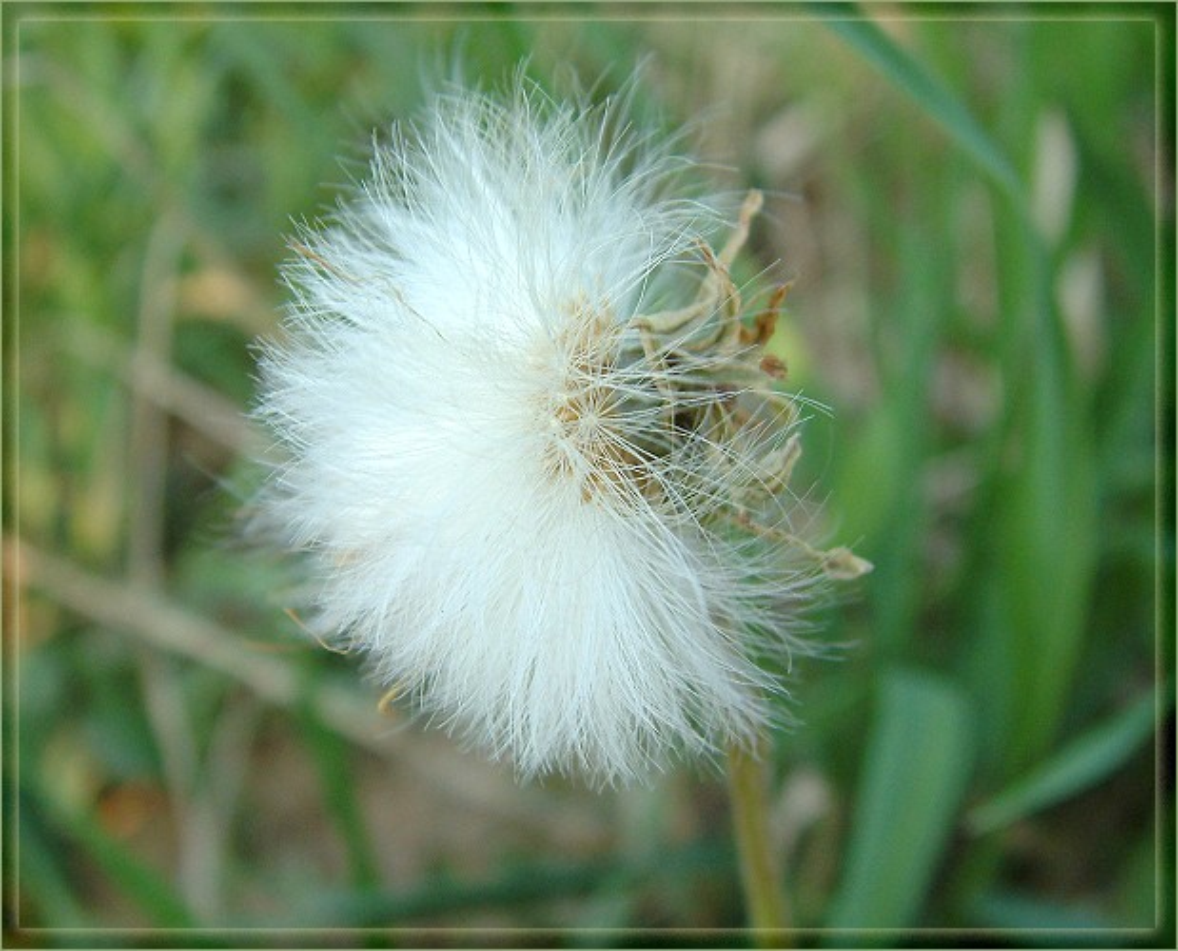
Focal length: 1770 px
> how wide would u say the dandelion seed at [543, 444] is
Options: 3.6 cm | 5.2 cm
3.6 cm
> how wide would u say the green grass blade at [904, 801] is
0.6 cm
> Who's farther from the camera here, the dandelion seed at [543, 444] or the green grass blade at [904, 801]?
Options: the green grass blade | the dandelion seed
the green grass blade
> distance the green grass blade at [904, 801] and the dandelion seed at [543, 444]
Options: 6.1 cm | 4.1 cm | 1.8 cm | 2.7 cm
4.1 cm
